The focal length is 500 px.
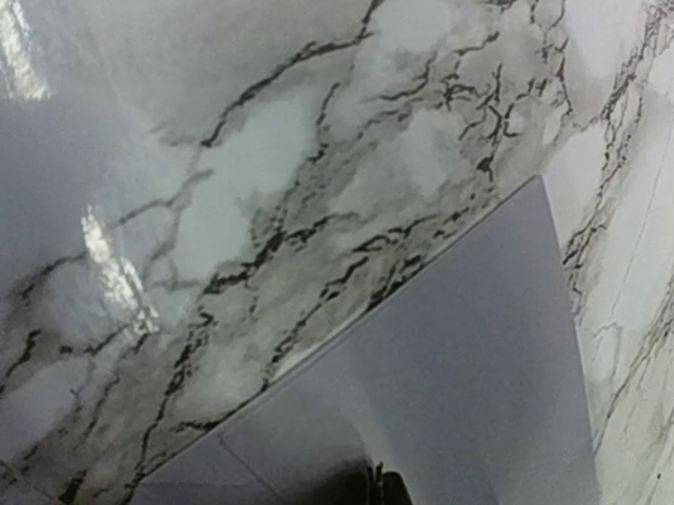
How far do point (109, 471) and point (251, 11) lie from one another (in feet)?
0.25

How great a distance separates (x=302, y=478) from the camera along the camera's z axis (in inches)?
3.54

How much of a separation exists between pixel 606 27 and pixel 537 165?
63 mm

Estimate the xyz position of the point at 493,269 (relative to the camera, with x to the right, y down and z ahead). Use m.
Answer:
(0.036, 0.004, 0.112)

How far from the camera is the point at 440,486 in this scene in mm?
113

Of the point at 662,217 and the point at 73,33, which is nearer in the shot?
the point at 73,33

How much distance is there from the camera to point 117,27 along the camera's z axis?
62 mm

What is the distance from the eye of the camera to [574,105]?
0.412ft

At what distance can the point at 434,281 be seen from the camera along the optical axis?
0.10 meters

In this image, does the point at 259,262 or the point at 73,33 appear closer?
the point at 73,33

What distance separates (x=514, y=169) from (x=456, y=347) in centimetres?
4.4

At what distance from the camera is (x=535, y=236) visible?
0.12 meters

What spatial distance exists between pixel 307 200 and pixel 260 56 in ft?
0.08

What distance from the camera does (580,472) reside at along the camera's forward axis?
16.0 centimetres

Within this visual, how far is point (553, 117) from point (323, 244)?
0.08m

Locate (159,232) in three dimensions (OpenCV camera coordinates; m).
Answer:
(-0.026, -0.003, 0.070)

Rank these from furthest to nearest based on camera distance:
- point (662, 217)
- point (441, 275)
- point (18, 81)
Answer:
1. point (662, 217)
2. point (441, 275)
3. point (18, 81)

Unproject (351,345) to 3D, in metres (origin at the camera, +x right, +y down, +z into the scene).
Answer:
(0.003, 0.017, 0.092)

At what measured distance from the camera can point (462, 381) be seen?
0.11m

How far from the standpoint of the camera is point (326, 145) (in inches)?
3.31

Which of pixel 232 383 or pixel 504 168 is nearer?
pixel 232 383

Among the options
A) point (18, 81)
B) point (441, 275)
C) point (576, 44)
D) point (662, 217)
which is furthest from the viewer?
point (662, 217)
